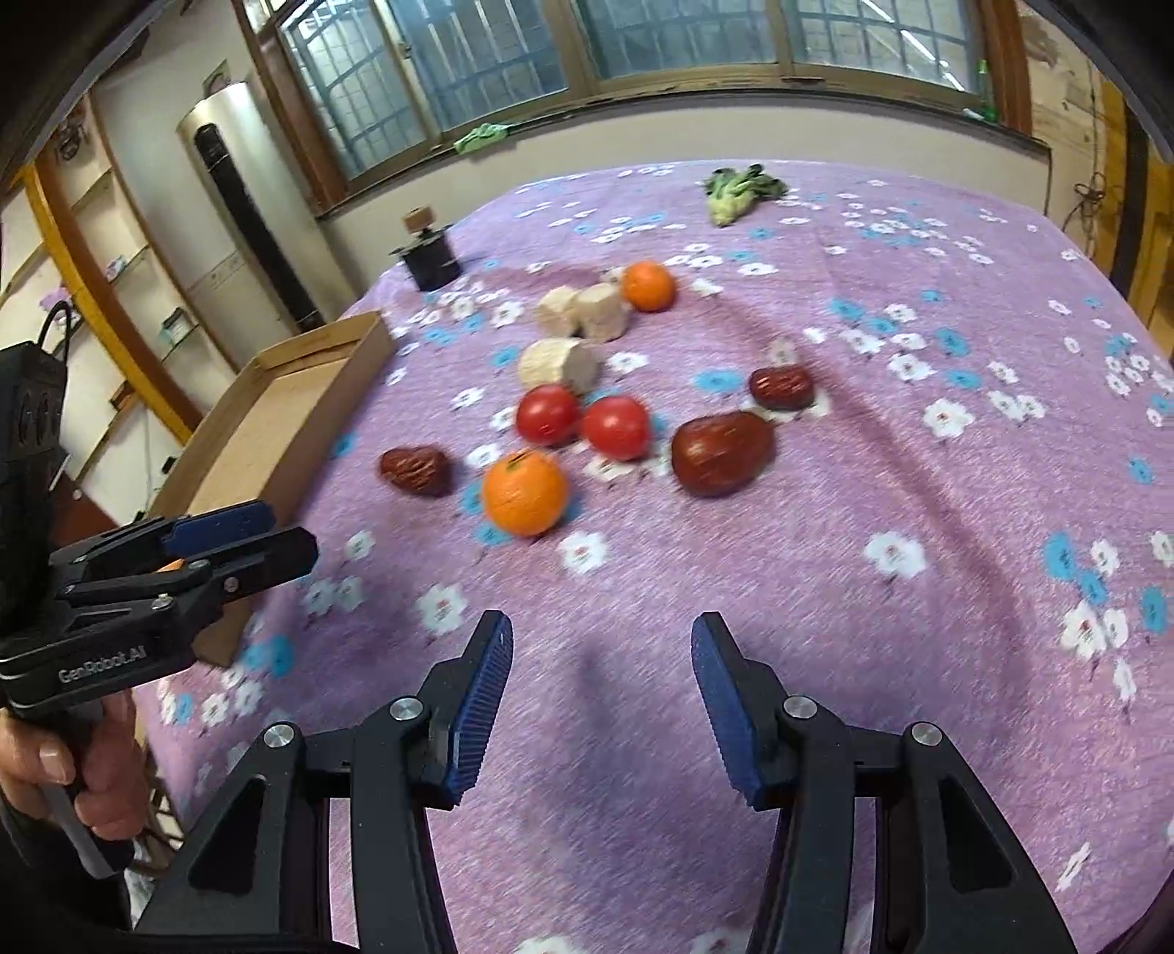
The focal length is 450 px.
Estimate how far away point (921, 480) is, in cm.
14.3
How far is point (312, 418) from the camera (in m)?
0.257
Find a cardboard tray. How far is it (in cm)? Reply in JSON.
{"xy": [263, 445], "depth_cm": 31.0}
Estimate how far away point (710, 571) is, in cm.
15.9
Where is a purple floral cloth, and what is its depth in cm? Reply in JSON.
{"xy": [952, 548], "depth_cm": 13.0}
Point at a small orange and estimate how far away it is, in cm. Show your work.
Pixel: (523, 488)
Edges: (486, 514), (563, 475)
Span in pixels = √((563 − 486)² + (514 − 475)²) = 86 px
True span ≈ 3.5 cm
Distance = focal length × true span ÷ span in pixels = 450 × 3.5 ÷ 86 = 18.3 cm
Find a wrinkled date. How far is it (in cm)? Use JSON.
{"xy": [422, 472], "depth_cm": 20.7}
